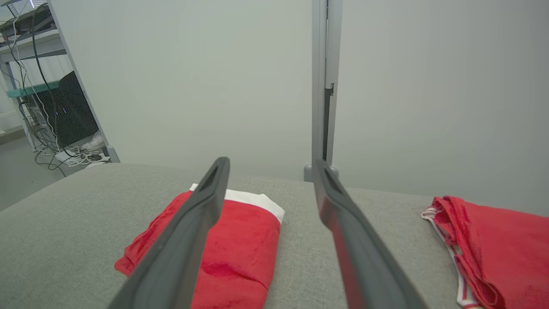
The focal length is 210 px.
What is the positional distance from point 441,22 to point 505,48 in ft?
0.484

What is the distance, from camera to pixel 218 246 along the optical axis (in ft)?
0.726

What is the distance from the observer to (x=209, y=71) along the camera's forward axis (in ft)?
2.171

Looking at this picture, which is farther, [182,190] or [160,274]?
[182,190]

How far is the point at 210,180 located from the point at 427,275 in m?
0.271

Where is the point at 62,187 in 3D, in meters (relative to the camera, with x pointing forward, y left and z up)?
(0.461, 0.483, -0.084)

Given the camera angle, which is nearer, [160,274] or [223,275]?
[160,274]

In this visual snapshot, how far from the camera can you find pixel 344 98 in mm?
573

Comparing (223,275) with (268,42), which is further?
(268,42)

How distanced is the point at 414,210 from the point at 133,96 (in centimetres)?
96.3

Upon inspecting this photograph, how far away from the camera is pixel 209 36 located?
2.003 feet

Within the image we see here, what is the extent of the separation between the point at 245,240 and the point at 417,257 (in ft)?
0.680

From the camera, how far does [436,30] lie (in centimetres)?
44.5

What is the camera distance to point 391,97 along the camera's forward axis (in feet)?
1.754

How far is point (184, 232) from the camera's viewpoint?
6.7 centimetres

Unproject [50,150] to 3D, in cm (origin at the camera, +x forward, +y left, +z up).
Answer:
(152.4, 169.4, 0.4)

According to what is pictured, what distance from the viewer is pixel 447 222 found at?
26.6 cm

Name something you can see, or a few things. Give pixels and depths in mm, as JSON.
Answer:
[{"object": "folded red garment", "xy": [240, 240], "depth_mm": 229}]
